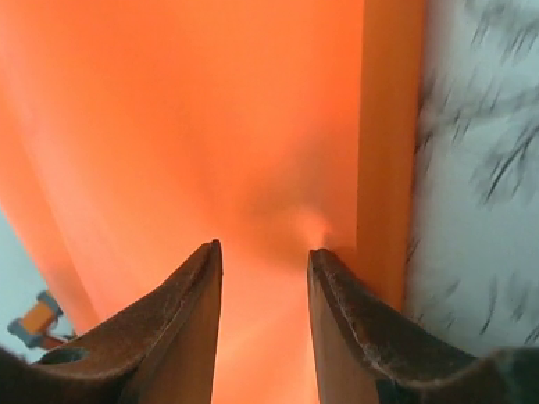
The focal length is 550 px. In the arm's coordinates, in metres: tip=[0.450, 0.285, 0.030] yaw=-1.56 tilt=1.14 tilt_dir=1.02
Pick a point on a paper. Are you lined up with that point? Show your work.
Paper: at (199, 65)
Where the gripper would land if lowered vertically: (281, 253)
Gap right in the image ≈ -0.027 m
Gap up in the image ≈ 0.049 m
Image right, in the arm's axes = (cos(yaw), sin(yaw)) = (cos(-1.56), sin(-1.56)) = (0.011, -1.000)
Image up, in the arm's axes = (-sin(yaw), cos(yaw)) = (1.000, 0.011)
Move = gap right × image right + gap up × image up = -0.027 × (0.011, -1.000) + 0.049 × (1.000, 0.011) = (0.049, 0.028) m
New position = tip + move = (0.450, 0.285) + (0.049, 0.028) = (0.499, 0.313) m
Length of the move = √(0.049² + 0.028²) = 0.056 m
Lined up (within 0.02 m)? 0.056 ≥ 0.02, so no
